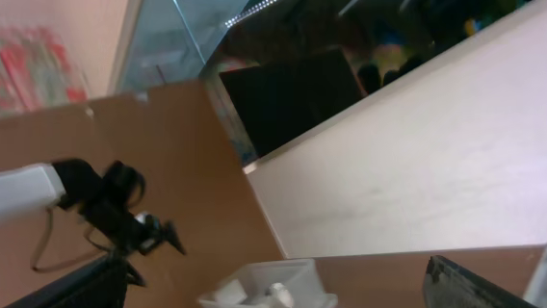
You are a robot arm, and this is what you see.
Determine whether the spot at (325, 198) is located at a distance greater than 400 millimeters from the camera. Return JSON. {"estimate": true}
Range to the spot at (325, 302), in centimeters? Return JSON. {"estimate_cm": 69.2}
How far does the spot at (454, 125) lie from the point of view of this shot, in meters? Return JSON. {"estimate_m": 0.592}
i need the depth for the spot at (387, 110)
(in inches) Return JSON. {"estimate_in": 26.7}
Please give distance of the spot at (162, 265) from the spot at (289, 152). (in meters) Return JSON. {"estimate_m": 0.487}
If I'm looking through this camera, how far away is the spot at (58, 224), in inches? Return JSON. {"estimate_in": 30.4}
